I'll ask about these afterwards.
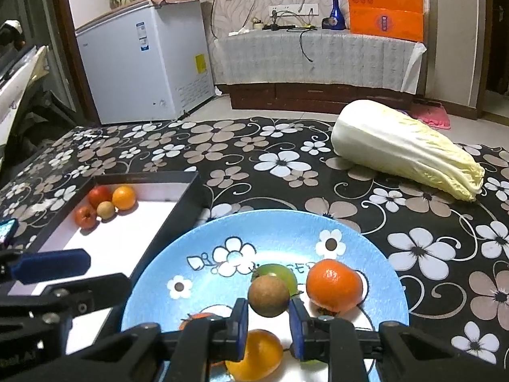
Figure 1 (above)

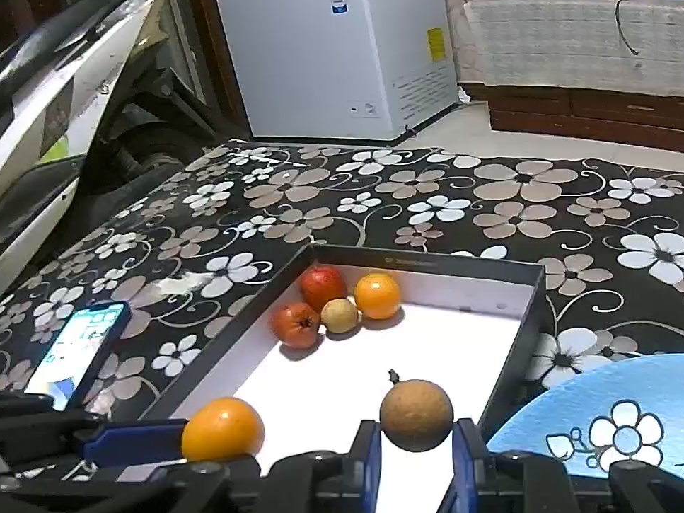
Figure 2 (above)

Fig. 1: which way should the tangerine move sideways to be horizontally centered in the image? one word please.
Left.
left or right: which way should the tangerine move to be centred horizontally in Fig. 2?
Right.
